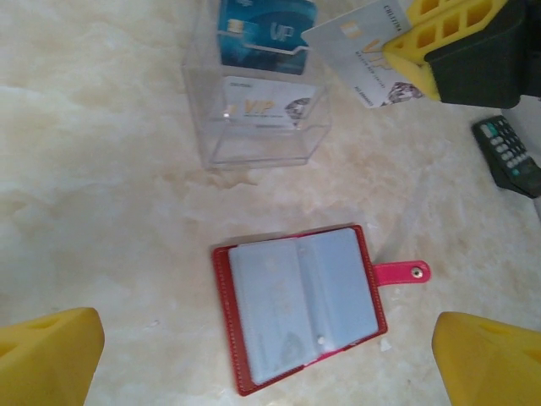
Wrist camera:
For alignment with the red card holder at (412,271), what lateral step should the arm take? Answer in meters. Right: 0.136 meters.
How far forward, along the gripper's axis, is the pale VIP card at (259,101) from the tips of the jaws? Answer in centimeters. Roughly 19.9 centimeters.
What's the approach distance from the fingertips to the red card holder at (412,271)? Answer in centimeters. Roughly 18.4 centimeters.
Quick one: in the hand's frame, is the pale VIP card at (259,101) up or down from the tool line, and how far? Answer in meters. Up: 0.031 meters.
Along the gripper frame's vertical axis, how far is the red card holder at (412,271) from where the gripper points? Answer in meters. Down: 0.119 meters.
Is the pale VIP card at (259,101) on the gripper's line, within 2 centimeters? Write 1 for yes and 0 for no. 0
